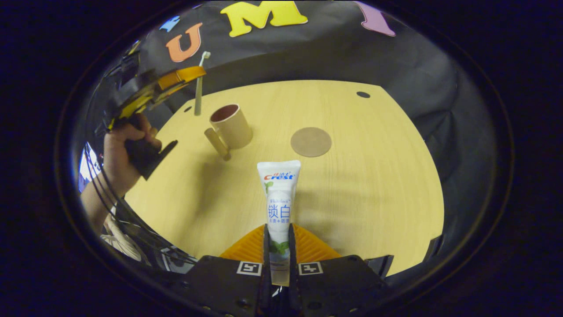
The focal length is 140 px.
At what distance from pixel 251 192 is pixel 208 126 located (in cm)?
31.6

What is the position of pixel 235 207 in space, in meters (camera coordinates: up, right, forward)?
(-0.092, -0.086, 0.237)

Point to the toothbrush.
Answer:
[198,98]

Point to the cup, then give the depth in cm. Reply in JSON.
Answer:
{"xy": [231, 125], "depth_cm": 26.2}

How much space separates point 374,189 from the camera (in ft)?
0.700

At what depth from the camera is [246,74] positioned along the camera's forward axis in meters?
0.528

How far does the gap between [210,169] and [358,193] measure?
1.030ft

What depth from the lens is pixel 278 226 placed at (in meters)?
0.111

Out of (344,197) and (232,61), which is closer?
(344,197)

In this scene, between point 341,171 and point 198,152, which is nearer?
point 341,171

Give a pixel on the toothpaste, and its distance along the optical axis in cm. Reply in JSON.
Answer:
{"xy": [279, 189], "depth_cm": 12.7}

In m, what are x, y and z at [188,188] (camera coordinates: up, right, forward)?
(-0.069, -0.219, 0.275)

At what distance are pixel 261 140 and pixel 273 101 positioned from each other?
20.3cm

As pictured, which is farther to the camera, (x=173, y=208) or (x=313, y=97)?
(x=313, y=97)

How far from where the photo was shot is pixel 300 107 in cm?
38.2

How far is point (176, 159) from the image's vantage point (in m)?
0.344

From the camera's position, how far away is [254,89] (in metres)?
0.516

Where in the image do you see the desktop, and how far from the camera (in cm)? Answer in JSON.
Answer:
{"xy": [374, 175], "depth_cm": 22.9}

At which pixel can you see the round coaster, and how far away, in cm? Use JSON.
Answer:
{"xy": [311, 141], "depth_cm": 29.8}

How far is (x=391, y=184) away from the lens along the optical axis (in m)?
0.209

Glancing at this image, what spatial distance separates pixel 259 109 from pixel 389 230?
0.478m

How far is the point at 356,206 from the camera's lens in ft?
0.669
